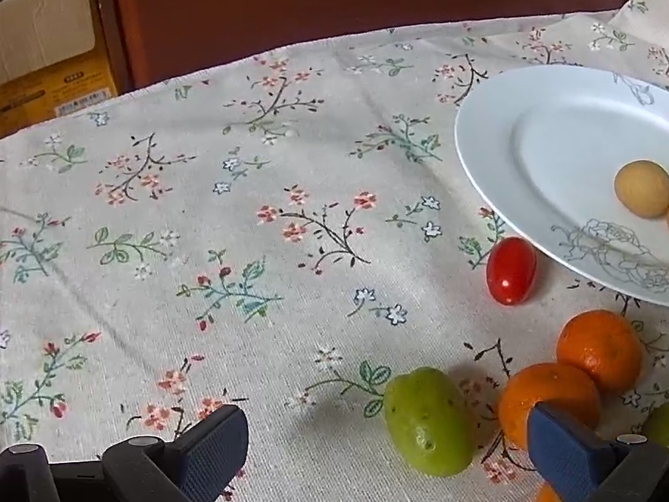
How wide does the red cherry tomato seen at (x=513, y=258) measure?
0.8 inches
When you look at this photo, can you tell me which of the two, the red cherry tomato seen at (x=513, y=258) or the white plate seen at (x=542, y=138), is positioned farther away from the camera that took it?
the white plate
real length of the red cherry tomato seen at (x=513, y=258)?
1.2 inches
